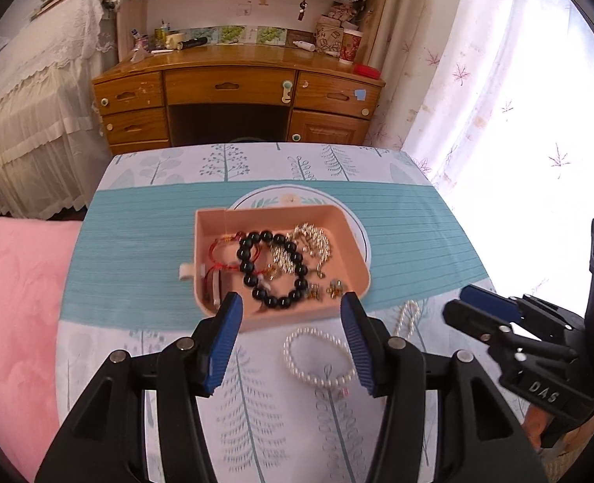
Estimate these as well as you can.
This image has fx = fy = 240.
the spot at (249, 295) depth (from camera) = 258 mm
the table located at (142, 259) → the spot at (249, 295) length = 147 mm
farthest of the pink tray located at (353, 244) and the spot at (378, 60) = the spot at (378, 60)
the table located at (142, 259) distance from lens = 259 mm
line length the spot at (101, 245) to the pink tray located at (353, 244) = 339 mm
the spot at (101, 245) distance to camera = 255 mm
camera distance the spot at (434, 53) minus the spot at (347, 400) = 267 mm
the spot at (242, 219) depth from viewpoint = 284 mm
